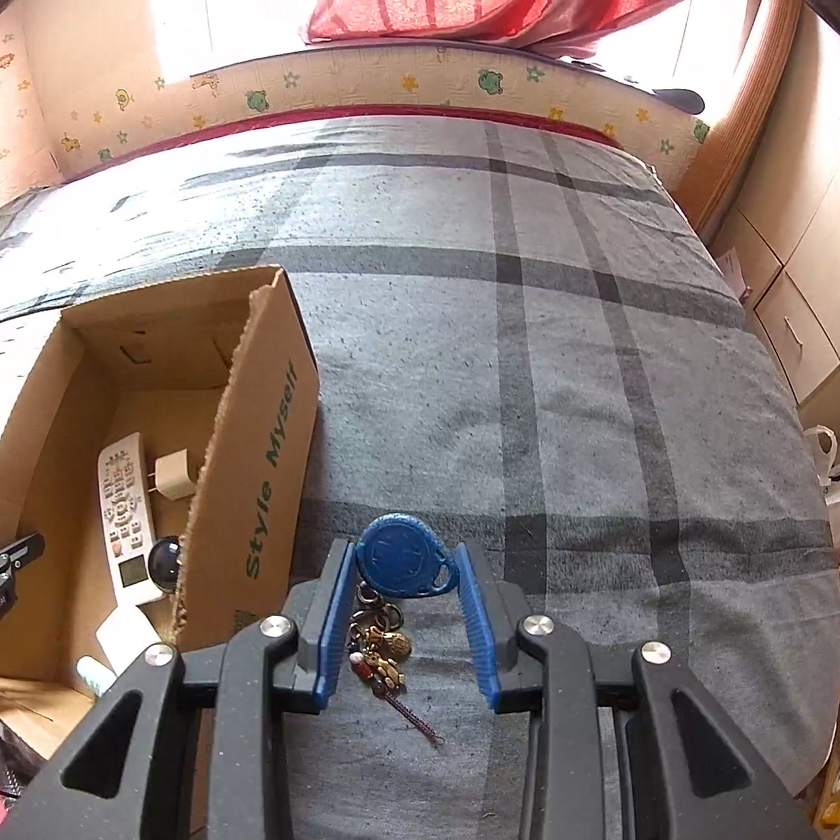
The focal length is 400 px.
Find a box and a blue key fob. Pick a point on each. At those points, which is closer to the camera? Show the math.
Box: pixel (260, 452), depth ≈ 19.3 cm
Blue key fob: pixel (405, 562), depth ≈ 11.6 cm
Comparison: 11.6 < 19.3
Closer to the camera: blue key fob
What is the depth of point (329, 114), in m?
0.80
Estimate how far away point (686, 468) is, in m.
0.27
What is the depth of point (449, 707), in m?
0.20
